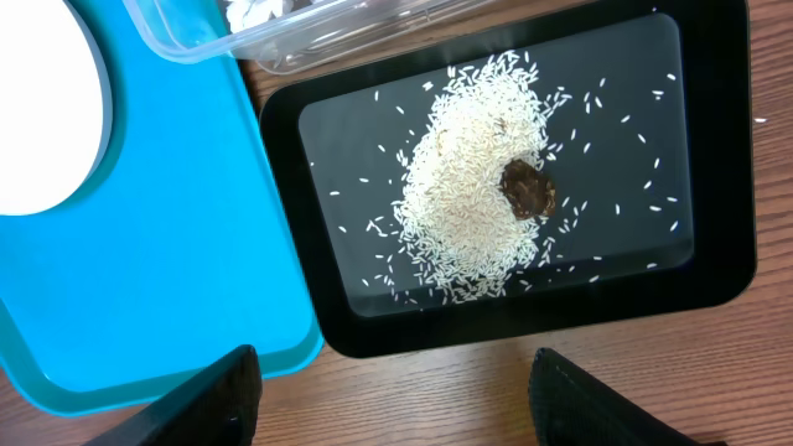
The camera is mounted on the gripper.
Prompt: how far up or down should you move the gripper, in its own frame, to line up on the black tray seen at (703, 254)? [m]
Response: down 0.06

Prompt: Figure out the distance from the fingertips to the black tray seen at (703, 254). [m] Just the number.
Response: 0.27

